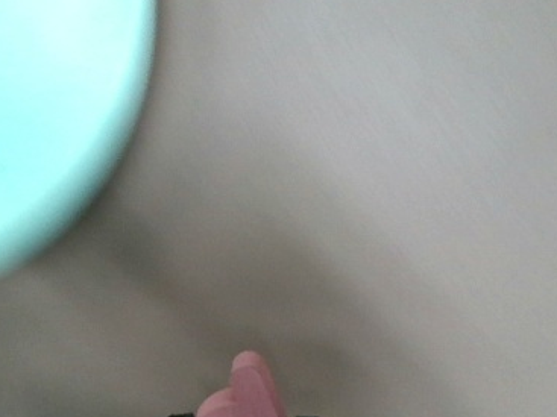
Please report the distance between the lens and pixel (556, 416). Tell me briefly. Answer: Roughly 8.4 in from the viewpoint.
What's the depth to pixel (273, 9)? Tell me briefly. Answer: Close to 8.0 in.
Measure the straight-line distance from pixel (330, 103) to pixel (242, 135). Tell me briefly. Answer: 1.3 in or so.
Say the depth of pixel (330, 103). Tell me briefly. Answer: I'd say 8.1 in.
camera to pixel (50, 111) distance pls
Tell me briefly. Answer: Pixel (50, 111) sits about 8.0 in away.
